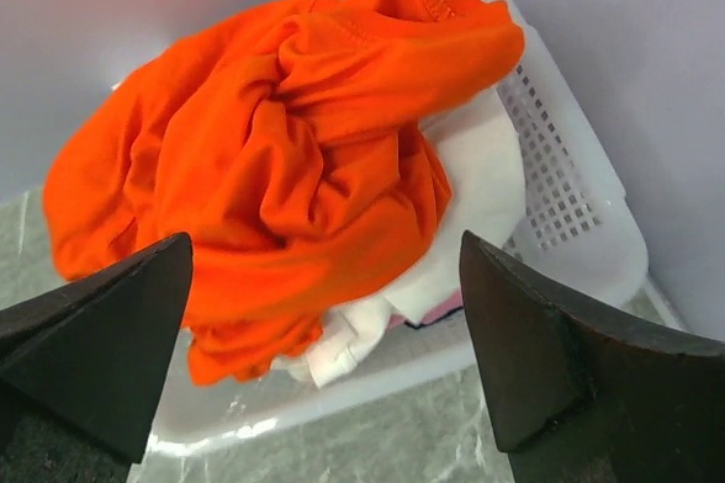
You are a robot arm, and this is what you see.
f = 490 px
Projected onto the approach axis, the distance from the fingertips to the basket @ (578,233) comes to 11.4 centimetres.
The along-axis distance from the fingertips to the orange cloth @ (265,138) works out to 7.2 centimetres.
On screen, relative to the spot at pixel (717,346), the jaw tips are higher.
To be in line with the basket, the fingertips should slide 17.5 centimetres to the right.
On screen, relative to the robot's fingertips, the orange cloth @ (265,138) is higher.
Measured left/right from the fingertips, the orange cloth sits 2.8 centimetres to the left.
